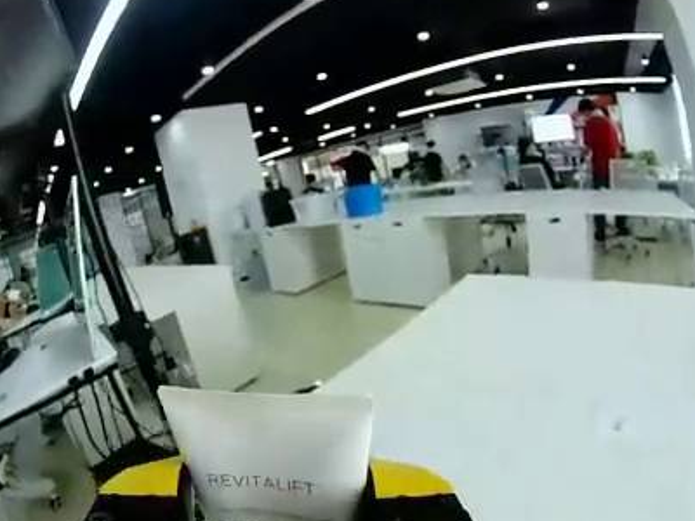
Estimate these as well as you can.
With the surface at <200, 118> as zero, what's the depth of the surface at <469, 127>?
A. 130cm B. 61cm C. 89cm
C. 89cm
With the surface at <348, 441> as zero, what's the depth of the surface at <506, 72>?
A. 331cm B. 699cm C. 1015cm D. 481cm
D. 481cm
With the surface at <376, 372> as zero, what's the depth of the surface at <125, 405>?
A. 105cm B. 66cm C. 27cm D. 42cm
B. 66cm
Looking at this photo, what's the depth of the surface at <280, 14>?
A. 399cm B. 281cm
B. 281cm
